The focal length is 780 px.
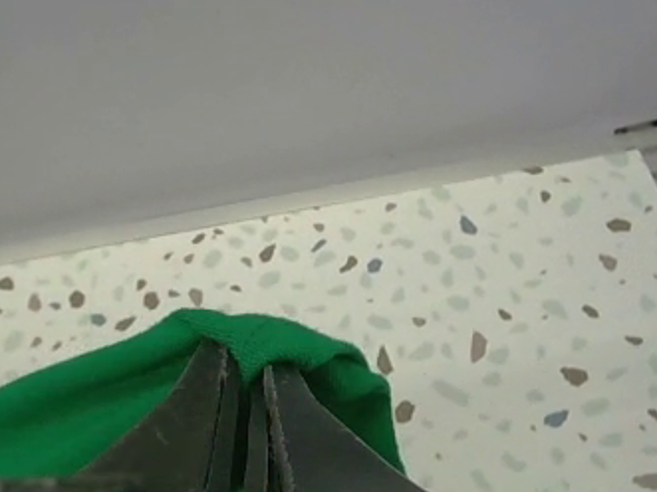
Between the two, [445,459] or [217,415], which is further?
[445,459]

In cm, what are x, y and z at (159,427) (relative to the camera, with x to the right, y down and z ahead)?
(-2.1, 2.3, 9.5)

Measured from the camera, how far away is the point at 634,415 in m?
0.588

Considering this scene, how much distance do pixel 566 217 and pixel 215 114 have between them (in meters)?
0.313

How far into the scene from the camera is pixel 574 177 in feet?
2.345

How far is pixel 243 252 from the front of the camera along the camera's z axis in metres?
0.701

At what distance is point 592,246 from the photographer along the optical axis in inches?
26.45

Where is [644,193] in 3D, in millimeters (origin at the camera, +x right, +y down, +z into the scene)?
(269, -45, 698)

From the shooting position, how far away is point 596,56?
67.4 cm

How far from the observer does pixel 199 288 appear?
68.4 cm

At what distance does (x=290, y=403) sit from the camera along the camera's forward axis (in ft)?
0.346

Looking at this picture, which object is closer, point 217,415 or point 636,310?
point 217,415

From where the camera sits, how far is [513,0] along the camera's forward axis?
613 millimetres

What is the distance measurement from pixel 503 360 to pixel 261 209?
25.6 centimetres

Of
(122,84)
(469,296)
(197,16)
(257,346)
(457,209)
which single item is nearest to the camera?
(257,346)

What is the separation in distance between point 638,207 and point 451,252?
163 mm

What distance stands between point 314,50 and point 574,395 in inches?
12.98

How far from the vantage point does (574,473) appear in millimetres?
568

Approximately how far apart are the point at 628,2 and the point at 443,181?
0.675 ft

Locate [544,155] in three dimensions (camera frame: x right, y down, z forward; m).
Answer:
(0.195, -0.082, 0.733)

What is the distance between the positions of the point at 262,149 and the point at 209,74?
0.103 metres

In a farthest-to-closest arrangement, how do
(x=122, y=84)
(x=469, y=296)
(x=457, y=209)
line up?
(x=457, y=209), (x=469, y=296), (x=122, y=84)

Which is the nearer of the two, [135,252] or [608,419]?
[608,419]
